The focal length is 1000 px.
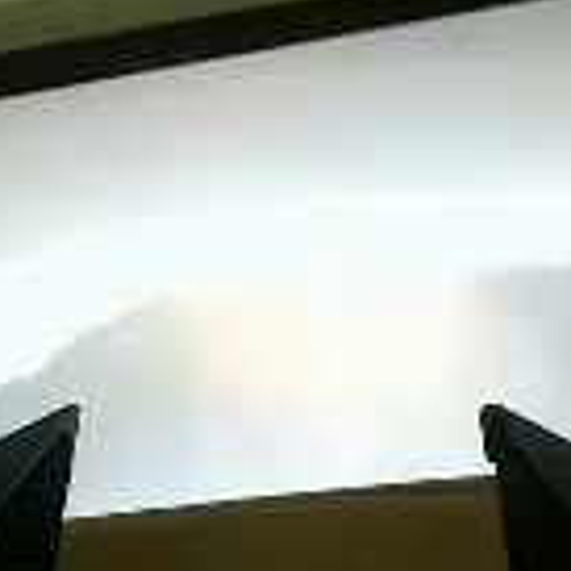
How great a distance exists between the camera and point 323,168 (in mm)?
615

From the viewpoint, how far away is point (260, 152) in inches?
24.67

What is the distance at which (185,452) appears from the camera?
0.518 meters

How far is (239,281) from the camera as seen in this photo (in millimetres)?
574

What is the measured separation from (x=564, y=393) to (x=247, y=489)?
170mm

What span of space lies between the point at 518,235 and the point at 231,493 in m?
0.221

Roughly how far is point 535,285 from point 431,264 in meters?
0.059

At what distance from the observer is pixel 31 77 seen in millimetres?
699

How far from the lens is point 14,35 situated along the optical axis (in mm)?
719

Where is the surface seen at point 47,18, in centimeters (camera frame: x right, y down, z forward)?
(-17.2, -19.4, 72.1)

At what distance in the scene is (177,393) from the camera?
21.13 inches

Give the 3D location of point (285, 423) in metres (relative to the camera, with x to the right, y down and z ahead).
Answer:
(0.000, 0.072, 0.523)

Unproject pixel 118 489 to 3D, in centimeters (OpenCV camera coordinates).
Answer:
(-8.5, 10.4, 50.9)

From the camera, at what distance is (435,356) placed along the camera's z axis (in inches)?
21.16

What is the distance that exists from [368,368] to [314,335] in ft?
0.118

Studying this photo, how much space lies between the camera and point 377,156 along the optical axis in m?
0.617

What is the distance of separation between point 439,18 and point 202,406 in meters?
0.330
